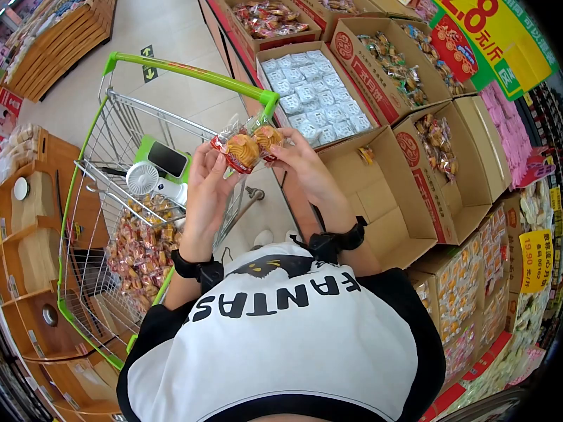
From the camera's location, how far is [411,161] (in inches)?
21.23

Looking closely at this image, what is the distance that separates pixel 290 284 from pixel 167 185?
451 mm

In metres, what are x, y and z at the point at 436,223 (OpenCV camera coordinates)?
(0.470, 0.043, 0.527)

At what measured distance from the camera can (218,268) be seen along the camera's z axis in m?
0.291

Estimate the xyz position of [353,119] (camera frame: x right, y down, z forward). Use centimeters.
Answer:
(23.1, -27.8, 60.4)

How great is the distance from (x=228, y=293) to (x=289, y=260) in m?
0.130

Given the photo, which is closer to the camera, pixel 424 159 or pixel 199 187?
pixel 199 187

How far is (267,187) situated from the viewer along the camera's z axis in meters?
1.314

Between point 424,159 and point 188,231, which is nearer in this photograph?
point 188,231

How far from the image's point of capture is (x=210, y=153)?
11.91 inches

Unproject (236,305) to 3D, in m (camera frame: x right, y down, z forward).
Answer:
(-0.048, 0.106, 0.221)

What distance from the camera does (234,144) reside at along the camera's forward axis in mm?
263

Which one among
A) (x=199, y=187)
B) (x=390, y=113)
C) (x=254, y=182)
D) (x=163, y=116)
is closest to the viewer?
(x=199, y=187)

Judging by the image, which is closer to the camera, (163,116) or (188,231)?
(188,231)

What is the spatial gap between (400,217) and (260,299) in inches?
25.12

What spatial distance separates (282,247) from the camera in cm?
46.1

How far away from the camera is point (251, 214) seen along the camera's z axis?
1353mm

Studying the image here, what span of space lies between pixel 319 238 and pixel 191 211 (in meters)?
0.187

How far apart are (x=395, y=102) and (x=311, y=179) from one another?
0.455 metres

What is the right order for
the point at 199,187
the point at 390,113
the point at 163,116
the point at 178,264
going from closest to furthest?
the point at 199,187 < the point at 178,264 < the point at 163,116 < the point at 390,113

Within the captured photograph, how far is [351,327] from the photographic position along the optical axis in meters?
0.187

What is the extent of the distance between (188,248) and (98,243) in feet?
4.600

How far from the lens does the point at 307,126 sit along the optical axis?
58.9 cm
